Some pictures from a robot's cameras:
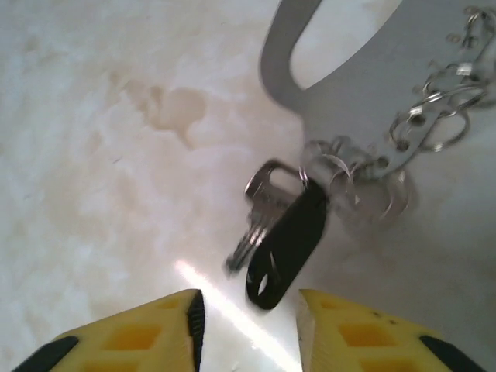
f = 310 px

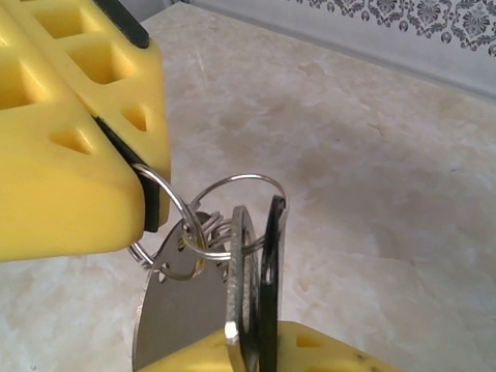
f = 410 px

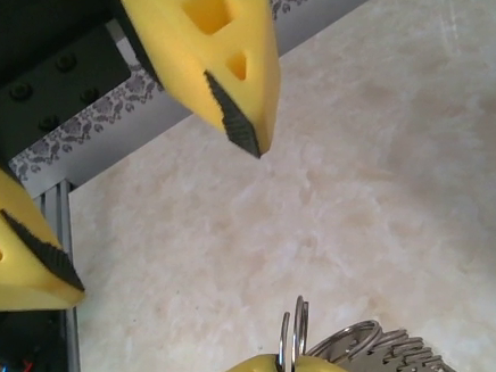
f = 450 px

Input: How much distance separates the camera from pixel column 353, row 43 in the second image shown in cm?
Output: 61.0 centimetres.
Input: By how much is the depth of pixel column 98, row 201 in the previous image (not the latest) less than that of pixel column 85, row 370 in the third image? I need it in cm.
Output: 37.7 centimetres.
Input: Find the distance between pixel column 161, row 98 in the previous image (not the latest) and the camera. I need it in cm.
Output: 8.4 centimetres.
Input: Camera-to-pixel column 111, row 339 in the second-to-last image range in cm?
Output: 34.9 centimetres.
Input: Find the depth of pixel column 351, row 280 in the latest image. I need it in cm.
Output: 37.6 centimetres.
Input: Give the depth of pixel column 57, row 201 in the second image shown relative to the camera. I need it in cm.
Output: 6.7 centimetres.
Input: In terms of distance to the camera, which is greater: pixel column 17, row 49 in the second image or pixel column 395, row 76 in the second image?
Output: Pixel column 395, row 76 in the second image.
